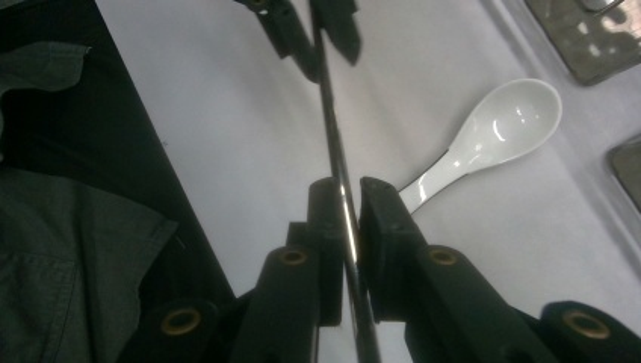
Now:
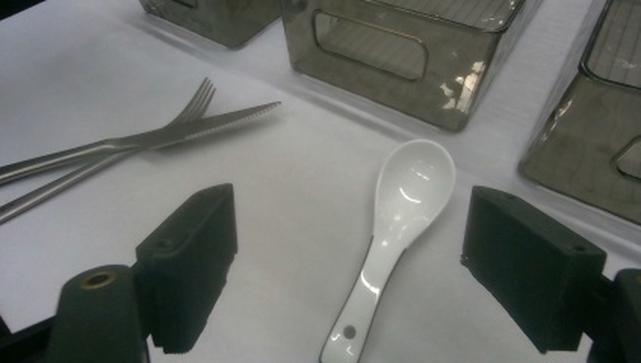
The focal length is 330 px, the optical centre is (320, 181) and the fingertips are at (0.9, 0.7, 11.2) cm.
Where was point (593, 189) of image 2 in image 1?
out of view
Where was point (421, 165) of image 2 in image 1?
[528, 110]
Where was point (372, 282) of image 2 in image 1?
[425, 188]
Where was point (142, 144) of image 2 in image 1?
out of view
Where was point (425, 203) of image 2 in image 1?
[507, 144]
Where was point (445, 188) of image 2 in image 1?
[534, 139]
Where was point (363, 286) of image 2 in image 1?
[417, 186]
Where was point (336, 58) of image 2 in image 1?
out of view
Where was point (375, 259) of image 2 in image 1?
[439, 172]
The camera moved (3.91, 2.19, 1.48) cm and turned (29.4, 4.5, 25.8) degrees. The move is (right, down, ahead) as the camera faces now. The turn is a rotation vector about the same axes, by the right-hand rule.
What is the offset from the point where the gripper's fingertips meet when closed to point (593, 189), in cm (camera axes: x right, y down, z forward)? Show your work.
Match in image 1: out of view, so can't triangulate
Estimated depth: about 17.8 cm
Right of the camera: about 14.9 cm
Down from the camera: about 0.4 cm
From the fingertips = (right, down, depth) - fingertips = (14.9, 0.4, 17.8) - (0.9, 0.7, 11.2) = (14.0, -0.3, 6.6) cm
Would closing now pinch that exact spot? no
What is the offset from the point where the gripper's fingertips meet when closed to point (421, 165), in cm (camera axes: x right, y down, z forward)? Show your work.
Match in image 1: (528, 110)
Lens distortion: small
With the camera's turn undone = (528, 110) rotated by (-29.4, -4.5, -25.8) degrees = (476, 203)
Disparity in x = 476 - 421 = 55 px
Pixels from centre = 476 - 320 = 156 px
Depth = (focal length * move right - pixels from centre * move ahead) / disparity = (330 * 3.91 - 156 * 1.48) / 55 = (1290.3 - 230.88) / 55 = 1059.42 / 55 = 19.3 cm
Right of the camera = (x - centre x) * depth / focal length = (421 - 320) * 19.3 / 330 = 5.9 cm
Down from the camera = (y - centre y) * depth / focal length = (165 - 181) * 19.3 / 330 = -0.9 cm
From the fingertips = (right, down, depth) - fingertips = (5.9, -0.9, 19.3) - (0.9, 0.7, 11.2) = (5.0, -1.6, 8.1) cm
Would closing now pinch that exact spot? no
